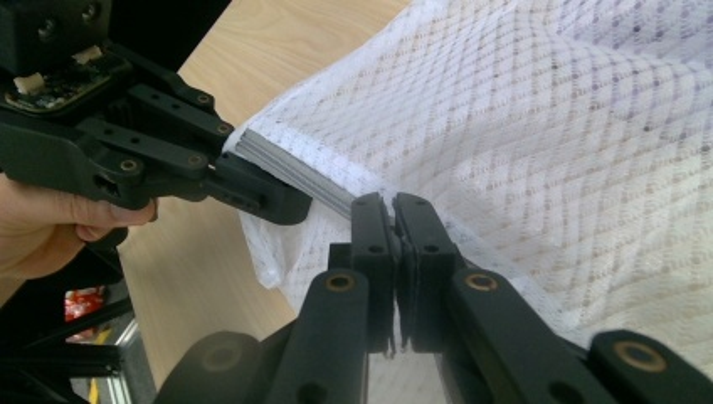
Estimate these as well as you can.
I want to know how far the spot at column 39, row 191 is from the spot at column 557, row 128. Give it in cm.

19.5 centimeters

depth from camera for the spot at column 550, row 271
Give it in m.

0.116 meters

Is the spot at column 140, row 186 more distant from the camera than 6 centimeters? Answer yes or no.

Yes

